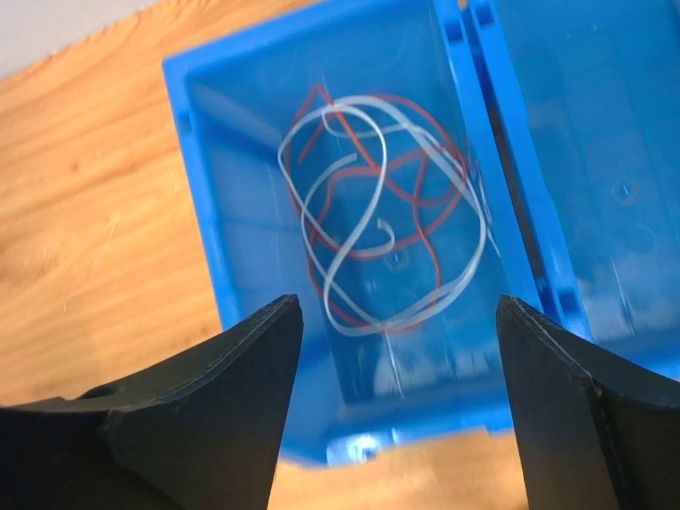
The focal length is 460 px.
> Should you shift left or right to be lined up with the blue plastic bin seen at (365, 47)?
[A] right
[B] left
B
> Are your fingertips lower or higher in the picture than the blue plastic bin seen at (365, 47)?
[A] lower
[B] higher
A
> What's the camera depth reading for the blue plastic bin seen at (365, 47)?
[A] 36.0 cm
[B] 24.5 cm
B
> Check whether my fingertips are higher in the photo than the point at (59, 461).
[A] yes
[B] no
A
